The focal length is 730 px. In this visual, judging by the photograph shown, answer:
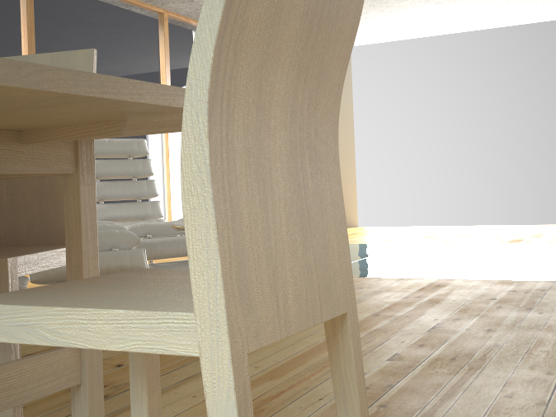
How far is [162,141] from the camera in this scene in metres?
7.38

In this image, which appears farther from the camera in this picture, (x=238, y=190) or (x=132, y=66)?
(x=132, y=66)

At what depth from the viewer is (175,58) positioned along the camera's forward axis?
25.0 feet

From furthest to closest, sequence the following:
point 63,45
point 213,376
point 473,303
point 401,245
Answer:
point 401,245, point 63,45, point 473,303, point 213,376

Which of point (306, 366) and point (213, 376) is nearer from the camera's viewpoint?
point (213, 376)

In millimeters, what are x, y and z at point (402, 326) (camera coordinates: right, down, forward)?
(497, 473, 2948)

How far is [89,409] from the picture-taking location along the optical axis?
5.61ft

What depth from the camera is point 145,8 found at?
717 centimetres

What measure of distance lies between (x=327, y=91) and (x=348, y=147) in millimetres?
8886

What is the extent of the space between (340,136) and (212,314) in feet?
30.3

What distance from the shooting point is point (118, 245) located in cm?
367

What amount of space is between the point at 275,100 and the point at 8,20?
17.2 ft

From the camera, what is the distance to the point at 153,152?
725 cm

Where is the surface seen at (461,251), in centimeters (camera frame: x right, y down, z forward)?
(148, 35, 592)

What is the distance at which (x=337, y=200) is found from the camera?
1104mm

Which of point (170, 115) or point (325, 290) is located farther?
point (170, 115)

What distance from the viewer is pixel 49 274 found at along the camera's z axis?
11.1 ft

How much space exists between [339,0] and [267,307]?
0.45 m

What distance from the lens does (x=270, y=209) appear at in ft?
3.04

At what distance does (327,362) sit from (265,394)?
396 millimetres

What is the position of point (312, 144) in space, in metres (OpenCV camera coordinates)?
(0.05, -0.09, 1.04)

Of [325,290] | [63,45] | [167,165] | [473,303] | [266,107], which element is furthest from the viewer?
[167,165]

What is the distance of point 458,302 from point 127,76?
4435 mm
